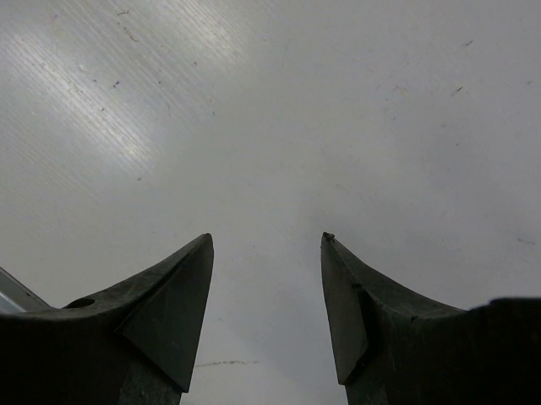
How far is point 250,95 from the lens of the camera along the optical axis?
0.855 feet

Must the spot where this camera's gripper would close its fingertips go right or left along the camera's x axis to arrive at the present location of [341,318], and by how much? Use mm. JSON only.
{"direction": "right", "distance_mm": 25}

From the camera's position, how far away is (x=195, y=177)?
10.63 inches

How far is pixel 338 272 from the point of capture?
0.339 ft

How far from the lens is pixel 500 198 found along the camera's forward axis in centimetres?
28.6

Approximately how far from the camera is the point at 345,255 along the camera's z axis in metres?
0.116

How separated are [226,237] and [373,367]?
0.733ft

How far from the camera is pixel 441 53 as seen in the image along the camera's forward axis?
0.262m

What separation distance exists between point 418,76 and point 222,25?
0.521 feet

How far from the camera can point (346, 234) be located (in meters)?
0.285

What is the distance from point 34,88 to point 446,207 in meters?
0.346

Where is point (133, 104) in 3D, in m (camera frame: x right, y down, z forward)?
(-0.112, -0.075, 0.257)

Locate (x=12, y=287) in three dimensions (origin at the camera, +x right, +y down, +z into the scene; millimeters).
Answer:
(-226, 74, 280)

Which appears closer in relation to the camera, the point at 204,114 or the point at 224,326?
the point at 204,114

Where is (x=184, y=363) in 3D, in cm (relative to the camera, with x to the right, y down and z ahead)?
(-3.0, 5.2, 10.5)

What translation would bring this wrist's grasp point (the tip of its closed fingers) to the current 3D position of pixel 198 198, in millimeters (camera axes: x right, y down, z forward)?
(-60, -20, 124)

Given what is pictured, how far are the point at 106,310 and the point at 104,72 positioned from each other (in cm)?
24.2

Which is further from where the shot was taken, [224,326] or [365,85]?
[224,326]

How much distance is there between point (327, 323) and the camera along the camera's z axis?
30.0cm

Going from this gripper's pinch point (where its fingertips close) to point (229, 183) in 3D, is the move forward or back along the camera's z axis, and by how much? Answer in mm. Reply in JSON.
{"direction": "forward", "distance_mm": 123}

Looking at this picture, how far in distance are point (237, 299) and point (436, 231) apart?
0.184m

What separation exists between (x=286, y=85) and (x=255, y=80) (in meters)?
0.025

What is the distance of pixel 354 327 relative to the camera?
0.082 meters

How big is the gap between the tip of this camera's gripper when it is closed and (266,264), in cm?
14.2
